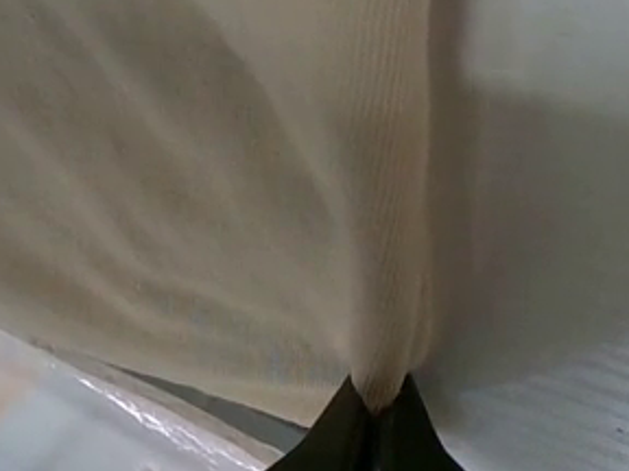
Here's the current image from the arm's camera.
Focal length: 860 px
Prompt: The spot at pixel (260,269) or the spot at pixel (549,245): which one is nearer the camera?
Response: The spot at pixel (549,245)

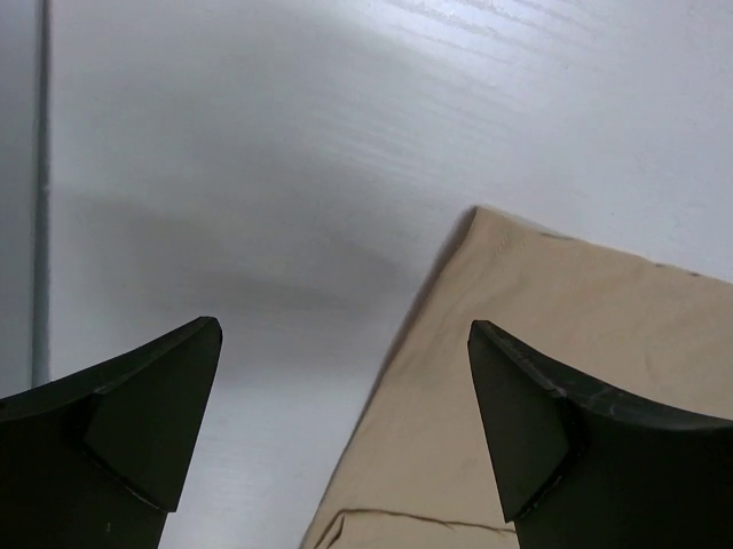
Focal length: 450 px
Prompt: The spot at pixel (611,406) or the spot at pixel (203,323): which one is nearer the camera?
Response: The spot at pixel (611,406)

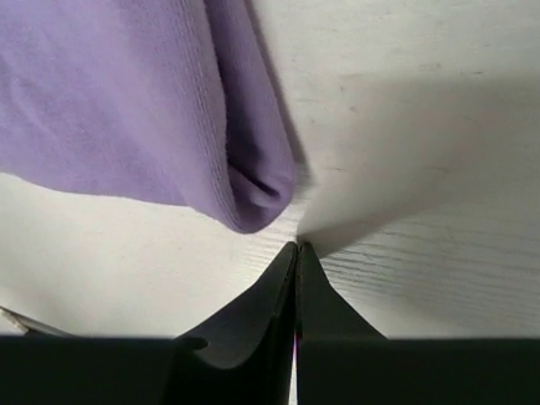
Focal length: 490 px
Prompt: The spot at pixel (77,251) or the spot at pixel (289,150): which one is nearer the camera?
Response: The spot at pixel (289,150)

